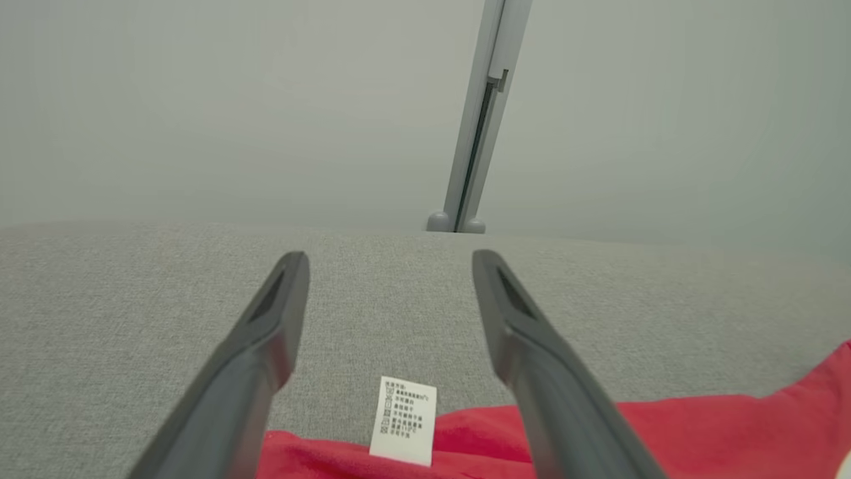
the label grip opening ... 1 inch
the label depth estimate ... 7 inches
